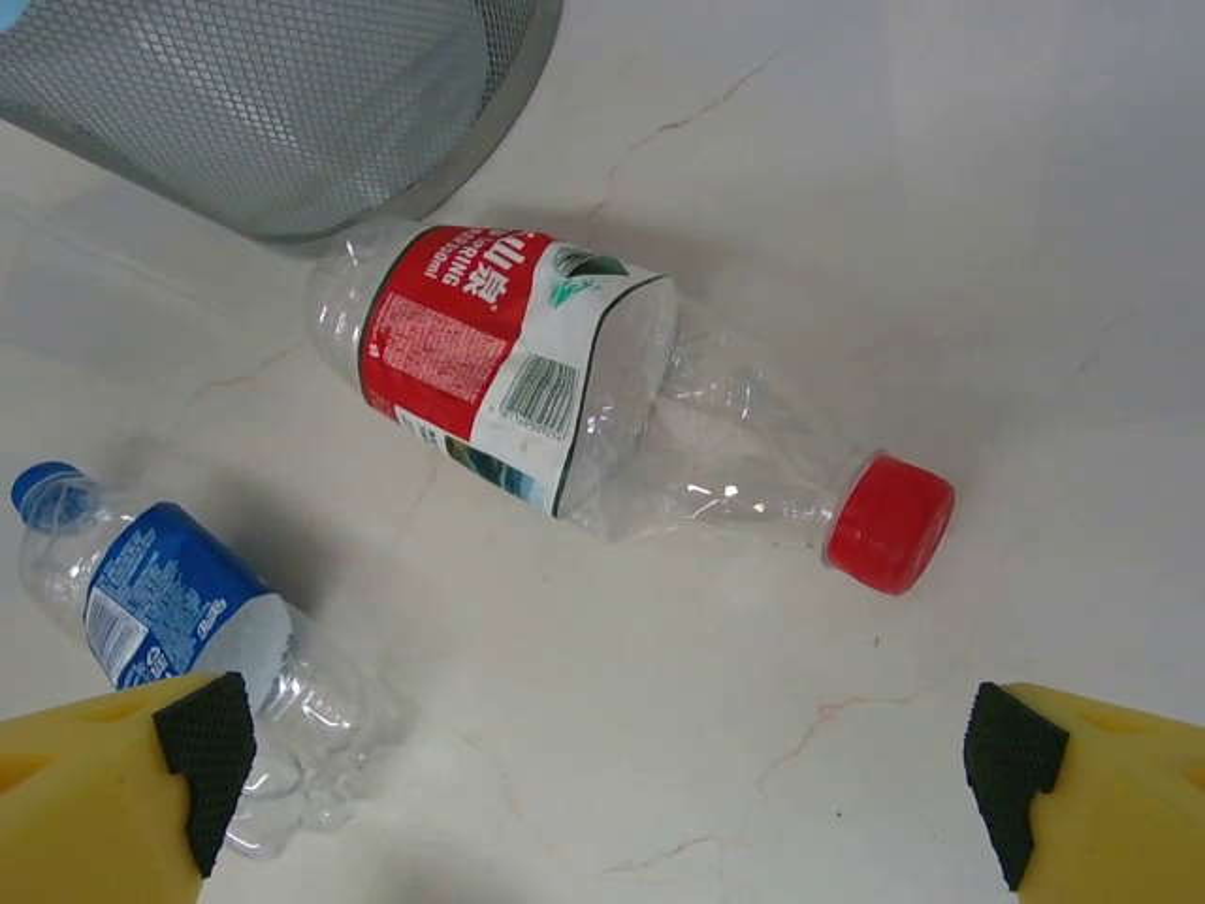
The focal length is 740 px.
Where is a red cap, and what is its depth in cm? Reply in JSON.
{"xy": [893, 518], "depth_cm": 16.9}
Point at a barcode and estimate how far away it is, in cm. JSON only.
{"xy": [541, 396], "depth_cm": 22.4}
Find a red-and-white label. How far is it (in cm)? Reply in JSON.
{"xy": [486, 315], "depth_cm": 23.9}
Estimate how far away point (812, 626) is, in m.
0.212
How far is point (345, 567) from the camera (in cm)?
29.4
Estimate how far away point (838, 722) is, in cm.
20.3
